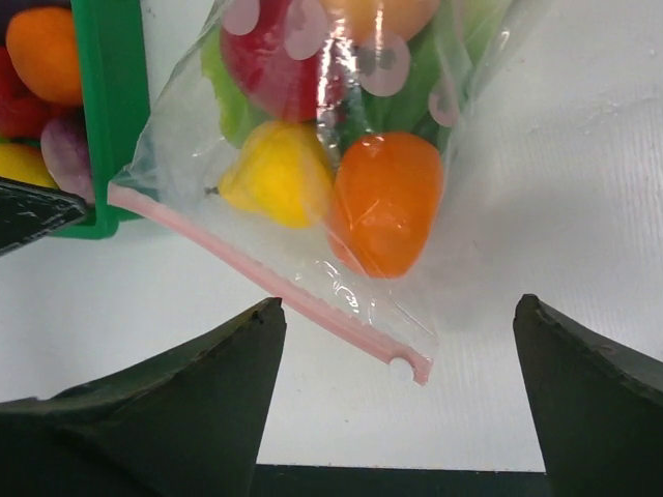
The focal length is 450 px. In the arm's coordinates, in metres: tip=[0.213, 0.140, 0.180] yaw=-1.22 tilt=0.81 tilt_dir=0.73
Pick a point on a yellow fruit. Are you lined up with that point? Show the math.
Yellow fruit: pixel (9, 161)
Where the gripper would land if lowered vertically: (485, 238)
Offset right in the image ≈ -0.415 m
Offset up in the image ≈ 0.057 m
Image right, in the arm's axes = (cos(yaw), sin(yaw)) = (cos(-1.22), sin(-1.22)) = (0.344, -0.939)
Image up, in the arm's axes = (-sin(yaw), cos(yaw)) = (0.939, 0.344)
Move = offset right · image right + offset up · image up = -0.415 · (0.344, -0.939) + 0.057 · (0.939, 0.344) = (-0.089, 0.409) m
New position = tip + move = (0.213, 0.140) + (-0.089, 0.409) = (0.124, 0.549) m
Length of the move = √((-0.089)² + 0.409²) = 0.419 m
Lined up (within 0.02 m)? 0.419 ≥ 0.02, so no
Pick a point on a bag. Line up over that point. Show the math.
Bag: pixel (293, 166)
Where the gripper would land if lowered vertically: (485, 238)
Offset right in the image ≈ -0.084 m
Offset up in the image ≈ 0.047 m
Image right, in the arm's axes = (cos(yaw), sin(yaw)) = (cos(-1.22), sin(-1.22)) = (0.344, -0.939)
Image up, in the arm's axes = (-sin(yaw), cos(yaw)) = (0.939, 0.344)
Move = offset right · image right + offset up · image up = -0.084 · (0.344, -0.939) + 0.047 · (0.939, 0.344) = (0.015, 0.095) m
New position = tip + move = (0.213, 0.140) + (0.015, 0.095) = (0.228, 0.235) m
Length of the move = √(0.015² + 0.095²) = 0.096 m
Already lined up (within 0.02 m)? 0.096 ≥ 0.02, so no
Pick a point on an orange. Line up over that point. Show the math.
Orange: pixel (40, 35)
Where the gripper would land if lowered vertically: (485, 238)
Offset right in the image ≈ -0.321 m
Offset up in the image ≈ 0.146 m
Image right, in the arm's axes = (cos(yaw), sin(yaw)) = (cos(-1.22), sin(-1.22)) = (0.344, -0.939)
Image up, in the arm's axes = (-sin(yaw), cos(yaw)) = (0.939, 0.344)
Move = offset right · image right + offset up · image up = -0.321 · (0.344, -0.939) + 0.146 · (0.939, 0.344) = (0.027, 0.352) m
New position = tip + move = (0.213, 0.140) + (0.027, 0.352) = (0.240, 0.492) m
Length of the move = √(0.027² + 0.352²) = 0.353 m
Already lined up (within 0.02 m)? 0.353 ≥ 0.02, so no
